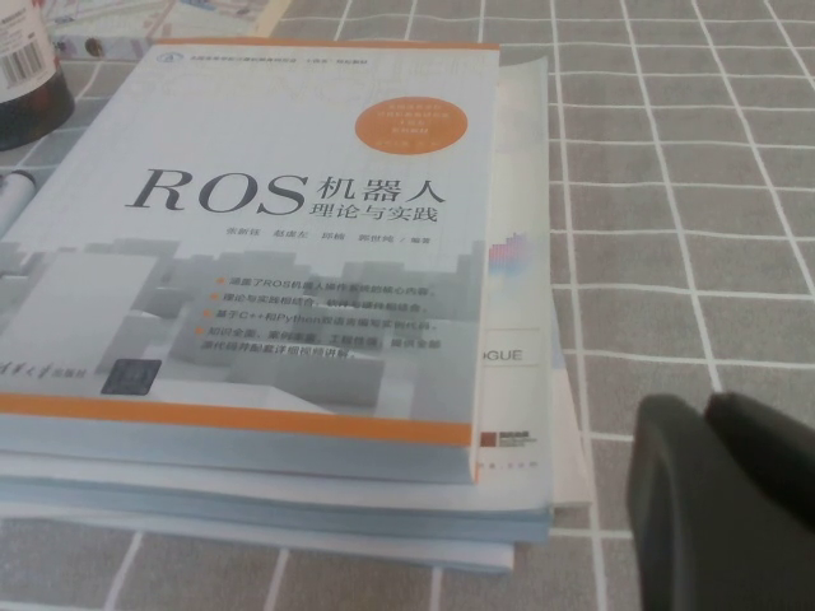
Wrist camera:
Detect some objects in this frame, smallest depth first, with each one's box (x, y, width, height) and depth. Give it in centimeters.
colorful booklet: [0, 61, 590, 480]; 24.1 cm
white paperback book: [0, 367, 590, 175]; 24.7 cm
colorful booklet: [0, 39, 498, 443]; 29.1 cm

